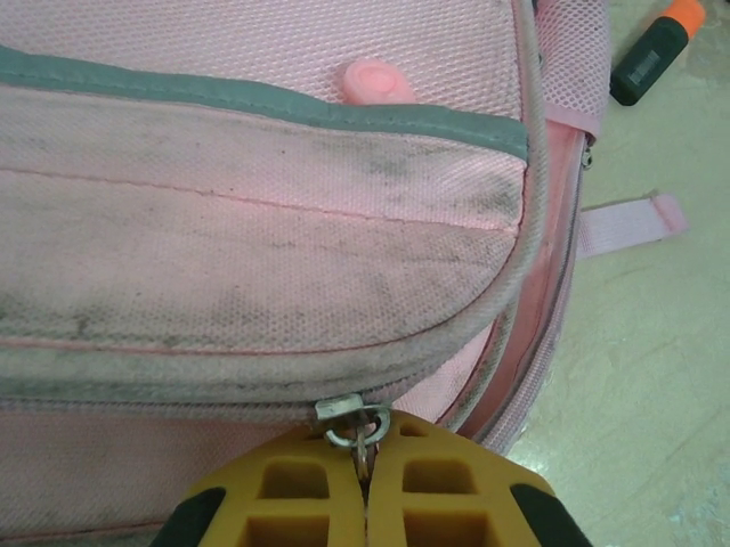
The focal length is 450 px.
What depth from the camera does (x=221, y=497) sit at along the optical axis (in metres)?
0.062

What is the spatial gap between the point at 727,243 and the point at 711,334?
0.066 metres

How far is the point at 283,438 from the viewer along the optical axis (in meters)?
0.079

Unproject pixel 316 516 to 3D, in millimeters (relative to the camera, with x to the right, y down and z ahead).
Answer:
(-6, 33, 59)

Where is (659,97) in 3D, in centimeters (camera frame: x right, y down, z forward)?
(20.3, -11.8, 29.8)

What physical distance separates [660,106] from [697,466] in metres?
0.225

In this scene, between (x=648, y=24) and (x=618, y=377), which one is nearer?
(x=618, y=377)

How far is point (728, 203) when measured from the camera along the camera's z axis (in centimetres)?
29.1

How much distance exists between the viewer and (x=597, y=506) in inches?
8.34

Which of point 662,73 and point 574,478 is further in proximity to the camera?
point 662,73

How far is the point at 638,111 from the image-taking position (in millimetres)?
289

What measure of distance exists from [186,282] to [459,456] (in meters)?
0.058

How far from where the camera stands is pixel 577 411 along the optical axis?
22.2cm

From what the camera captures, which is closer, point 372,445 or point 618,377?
point 372,445

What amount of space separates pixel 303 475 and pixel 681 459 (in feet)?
0.813

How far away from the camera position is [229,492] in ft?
0.207

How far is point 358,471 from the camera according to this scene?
69 mm
